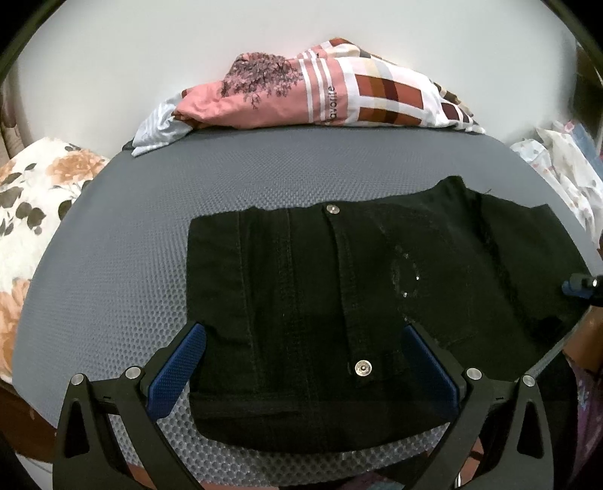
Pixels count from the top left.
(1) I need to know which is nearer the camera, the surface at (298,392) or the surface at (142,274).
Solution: The surface at (298,392).
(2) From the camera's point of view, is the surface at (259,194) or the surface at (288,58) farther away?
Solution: Probably the surface at (288,58).
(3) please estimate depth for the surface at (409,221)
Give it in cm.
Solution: Estimated at 17.8 centimeters.
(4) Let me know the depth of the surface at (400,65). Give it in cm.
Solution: The depth is 44.1 centimeters.
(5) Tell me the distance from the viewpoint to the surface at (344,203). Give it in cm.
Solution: Around 17.8 centimeters.
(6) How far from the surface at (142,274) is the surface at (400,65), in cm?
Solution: About 73.9 centimeters, straight-line.
